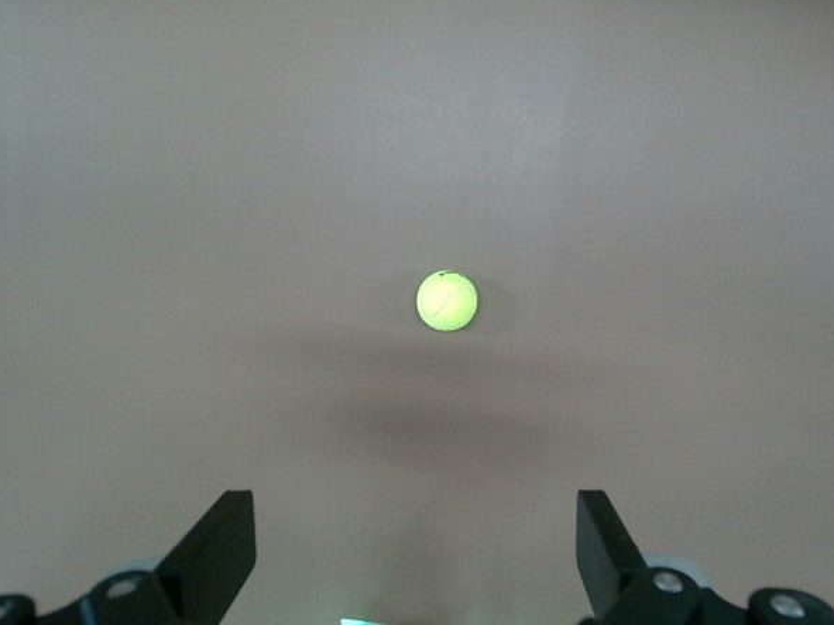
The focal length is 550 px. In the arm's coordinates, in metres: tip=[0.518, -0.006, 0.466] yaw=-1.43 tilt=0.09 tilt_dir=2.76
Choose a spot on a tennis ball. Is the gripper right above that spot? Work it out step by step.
Tennis ball: pixel (445, 299)
Spot straight below the gripper: (460, 283)
Error right in the picture ≈ -0.017 m
Error up in the picture ≈ -0.017 m
Picture right, in the arm's axes = (cos(yaw), sin(yaw)) = (cos(-1.43), sin(-1.43)) = (0.140, -0.990)
Picture up, in the arm's axes = (-sin(yaw), cos(yaw)) = (0.990, 0.140)
Move = error right × picture right + error up × picture up = -0.017 × (0.140, -0.990) + (-0.017) × (0.990, 0.140) = (-0.019, 0.014) m
Target = tip + move = (0.518, -0.006) + (-0.019, 0.014) = (0.499, 0.008) m
Distance to move = √((-0.019)² + 0.014²) = 0.024 m
Lined up (within 0.02 m)? 0.024 ≥ 0.02, so no
